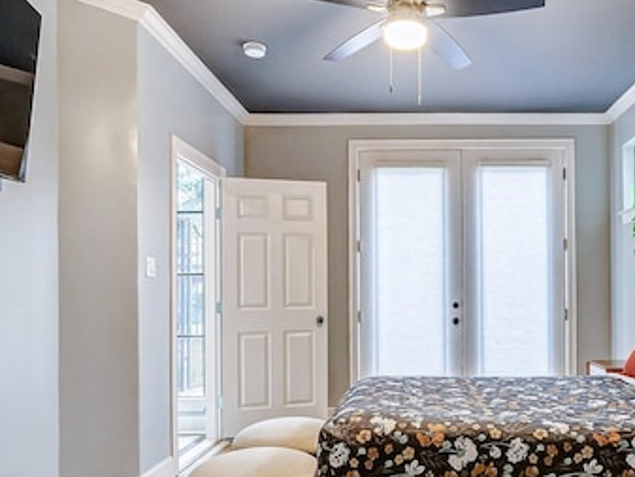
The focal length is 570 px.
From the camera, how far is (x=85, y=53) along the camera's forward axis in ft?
10.1

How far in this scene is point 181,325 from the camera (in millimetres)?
4882

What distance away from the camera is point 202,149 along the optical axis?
4.16 m

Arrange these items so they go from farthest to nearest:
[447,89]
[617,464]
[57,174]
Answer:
[447,89] > [57,174] > [617,464]

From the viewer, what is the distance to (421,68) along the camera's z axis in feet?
12.9

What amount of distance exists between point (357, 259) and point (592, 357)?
2205 millimetres

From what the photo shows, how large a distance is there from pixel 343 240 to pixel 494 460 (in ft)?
10.3

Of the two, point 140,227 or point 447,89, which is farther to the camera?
point 447,89

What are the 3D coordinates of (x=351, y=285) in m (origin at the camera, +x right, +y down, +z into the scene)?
(0.31, 0.42, 4.92)

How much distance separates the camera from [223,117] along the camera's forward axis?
15.2 feet

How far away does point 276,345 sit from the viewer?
14.7 ft

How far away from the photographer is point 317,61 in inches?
152

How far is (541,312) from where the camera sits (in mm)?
4718

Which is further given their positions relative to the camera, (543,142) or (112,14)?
(543,142)

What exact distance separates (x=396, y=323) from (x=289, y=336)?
3.23 feet

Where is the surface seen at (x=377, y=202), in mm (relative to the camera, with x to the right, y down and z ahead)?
(548, -307, 4965)

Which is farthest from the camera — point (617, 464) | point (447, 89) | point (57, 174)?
point (447, 89)

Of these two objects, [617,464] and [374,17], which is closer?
[617,464]

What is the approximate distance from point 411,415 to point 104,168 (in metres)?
2.01

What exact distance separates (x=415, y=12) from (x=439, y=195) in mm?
2558

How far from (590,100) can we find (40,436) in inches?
174

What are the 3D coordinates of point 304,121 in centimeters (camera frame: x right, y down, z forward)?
(-9, -102, 510)

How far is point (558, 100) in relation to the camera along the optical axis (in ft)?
14.7
